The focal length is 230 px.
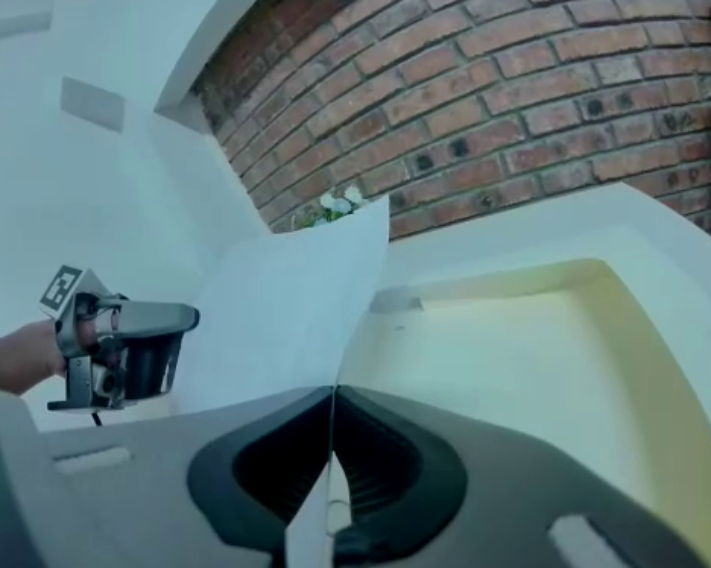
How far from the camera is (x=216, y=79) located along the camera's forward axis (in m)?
0.452

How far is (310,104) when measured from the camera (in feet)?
1.437

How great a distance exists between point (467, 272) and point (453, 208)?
0.984 feet

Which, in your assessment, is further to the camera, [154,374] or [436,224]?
[436,224]

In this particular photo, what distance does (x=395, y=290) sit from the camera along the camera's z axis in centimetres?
36.4

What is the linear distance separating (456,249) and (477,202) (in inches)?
5.66

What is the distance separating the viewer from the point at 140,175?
0.437 metres

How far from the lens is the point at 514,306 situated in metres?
0.224

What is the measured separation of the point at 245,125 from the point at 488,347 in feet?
2.405

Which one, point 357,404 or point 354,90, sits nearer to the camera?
point 357,404

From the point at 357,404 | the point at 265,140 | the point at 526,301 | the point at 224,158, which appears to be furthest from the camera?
the point at 224,158

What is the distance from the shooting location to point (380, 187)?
501 millimetres

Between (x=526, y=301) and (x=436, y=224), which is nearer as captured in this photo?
(x=526, y=301)

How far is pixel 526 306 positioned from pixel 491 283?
4.9 centimetres

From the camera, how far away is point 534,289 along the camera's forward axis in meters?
0.213

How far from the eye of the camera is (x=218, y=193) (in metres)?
0.585

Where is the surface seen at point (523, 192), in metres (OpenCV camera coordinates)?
(0.340, -0.181, 0.390)

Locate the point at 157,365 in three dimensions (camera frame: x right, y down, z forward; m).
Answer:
(-0.192, 0.082, 0.173)

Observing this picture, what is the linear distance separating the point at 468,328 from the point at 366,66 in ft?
1.674

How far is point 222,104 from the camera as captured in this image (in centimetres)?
49.6

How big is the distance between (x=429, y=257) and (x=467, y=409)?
293 millimetres

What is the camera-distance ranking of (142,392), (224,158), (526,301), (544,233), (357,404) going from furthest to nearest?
(224,158) > (544,233) > (526,301) > (142,392) > (357,404)

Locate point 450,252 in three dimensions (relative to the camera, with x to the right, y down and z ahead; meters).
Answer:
(0.168, -0.054, 0.390)
